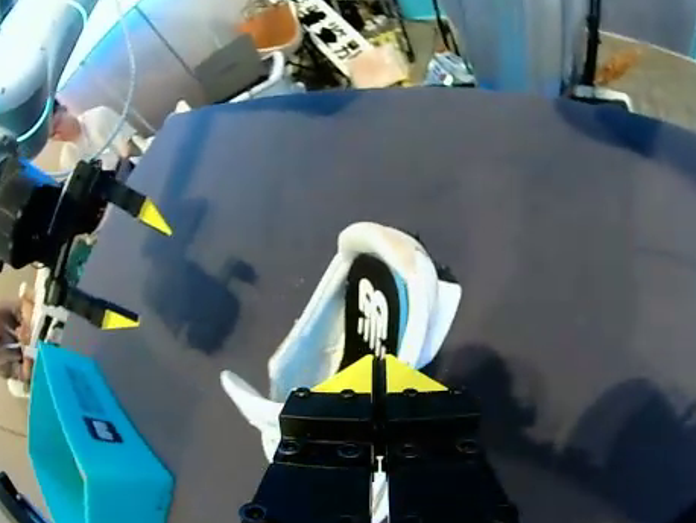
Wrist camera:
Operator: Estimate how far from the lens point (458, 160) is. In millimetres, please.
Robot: about 335 mm
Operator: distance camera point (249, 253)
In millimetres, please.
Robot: about 409 mm
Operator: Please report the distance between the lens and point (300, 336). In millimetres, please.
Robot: about 233 mm
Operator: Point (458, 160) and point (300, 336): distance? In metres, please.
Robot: about 0.254 m
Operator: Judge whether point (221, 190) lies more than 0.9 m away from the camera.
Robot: nope
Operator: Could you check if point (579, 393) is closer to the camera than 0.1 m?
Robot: nope
